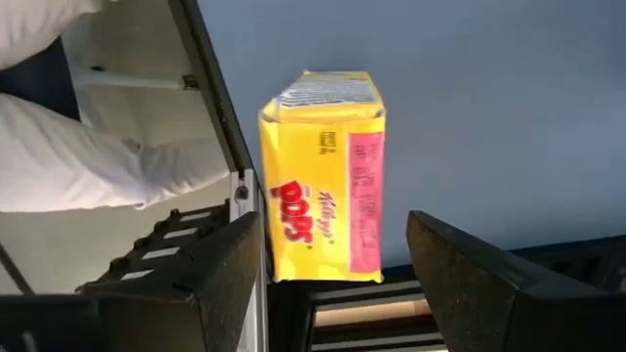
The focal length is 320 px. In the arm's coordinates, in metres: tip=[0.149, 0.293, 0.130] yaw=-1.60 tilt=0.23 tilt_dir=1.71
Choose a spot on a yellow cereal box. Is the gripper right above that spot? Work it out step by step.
Yellow cereal box: pixel (323, 176)
Spot straight below the gripper: (341, 224)
Offset right in the picture ~ -0.008 m
Offset up in the picture ~ 0.018 m
Picture right, in the arm's axes = (cos(yaw), sin(yaw)) = (cos(-1.60), sin(-1.60)) = (-0.029, -1.000)
Picture up, in the arm's axes = (-sin(yaw), cos(yaw)) = (1.000, -0.029)
Move = offset right * picture right + offset up * picture up = -0.008 * (-0.029, -1.000) + 0.018 * (1.000, -0.029) = (0.018, 0.007) m
New position = tip + move = (0.149, 0.293) + (0.018, 0.007) = (0.167, 0.300) m
Length of the move = sqrt(0.018**2 + 0.007**2) = 0.019 m
Lined up (within 0.02 m)? 0.019 < 0.02, so yes
